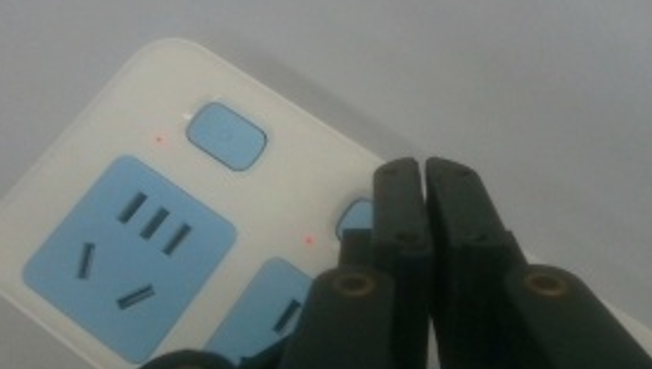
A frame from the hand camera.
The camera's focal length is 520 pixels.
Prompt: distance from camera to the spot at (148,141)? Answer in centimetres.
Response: 12.3 centimetres

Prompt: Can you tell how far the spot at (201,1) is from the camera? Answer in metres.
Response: 0.166 metres

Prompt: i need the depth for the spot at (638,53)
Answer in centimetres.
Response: 15.4 centimetres

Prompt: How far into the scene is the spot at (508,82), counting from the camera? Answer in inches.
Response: 6.0 inches

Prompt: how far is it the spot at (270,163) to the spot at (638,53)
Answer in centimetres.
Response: 12.3 centimetres

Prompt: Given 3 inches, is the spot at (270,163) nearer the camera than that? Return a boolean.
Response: False

